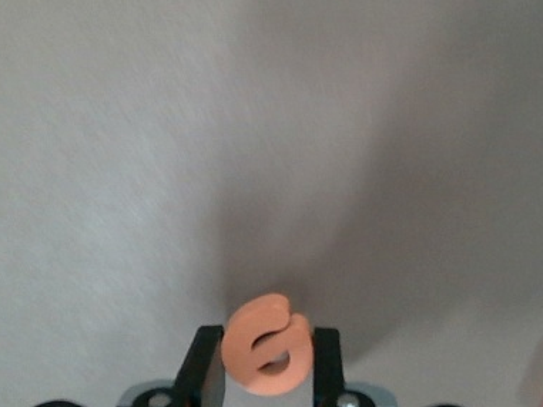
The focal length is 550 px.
The point at (469,172) sits 15.3 centimeters from the camera.
The point at (270,93) sits 15.5 centimeters from the camera.
The point at (304,0) sits 14.8 centimeters from the camera.
The point at (395,30) sits 14.6 centimeters from the camera.
The point at (522,362) sits 16.5 centimeters from the camera.
